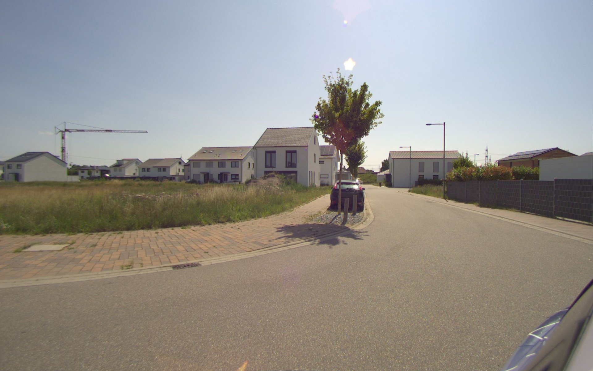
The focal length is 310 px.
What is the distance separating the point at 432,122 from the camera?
27.1 meters

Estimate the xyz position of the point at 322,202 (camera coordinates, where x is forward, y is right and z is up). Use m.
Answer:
(19.15, 1.86, -1.22)

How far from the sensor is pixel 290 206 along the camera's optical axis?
15.4 m

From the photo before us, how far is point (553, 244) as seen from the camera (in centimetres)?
709

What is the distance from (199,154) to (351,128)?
229 feet

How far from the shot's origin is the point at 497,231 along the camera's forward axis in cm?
901

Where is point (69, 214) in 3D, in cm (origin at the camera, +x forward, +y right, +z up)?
(916, -665, -93)

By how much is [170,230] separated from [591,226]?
12755 millimetres

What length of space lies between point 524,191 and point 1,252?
61.9 feet

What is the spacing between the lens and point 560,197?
38.9 ft

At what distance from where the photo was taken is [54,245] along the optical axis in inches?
279

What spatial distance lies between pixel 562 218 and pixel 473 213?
3.03 m

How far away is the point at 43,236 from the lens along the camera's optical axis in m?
7.83

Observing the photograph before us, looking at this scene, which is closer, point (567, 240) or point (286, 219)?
point (567, 240)

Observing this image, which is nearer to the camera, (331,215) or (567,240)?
(567,240)

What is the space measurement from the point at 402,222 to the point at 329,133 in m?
4.47

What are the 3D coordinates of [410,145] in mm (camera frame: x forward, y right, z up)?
(44911, 17345, 5120)

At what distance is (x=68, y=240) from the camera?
744cm

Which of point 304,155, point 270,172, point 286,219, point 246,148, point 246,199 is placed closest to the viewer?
point 286,219

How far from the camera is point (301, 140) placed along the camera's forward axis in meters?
44.6

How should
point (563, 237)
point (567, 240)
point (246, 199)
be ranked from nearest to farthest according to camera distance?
point (567, 240) < point (563, 237) < point (246, 199)

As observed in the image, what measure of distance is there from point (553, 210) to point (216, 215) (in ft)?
43.1

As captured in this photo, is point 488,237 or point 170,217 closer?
point 488,237
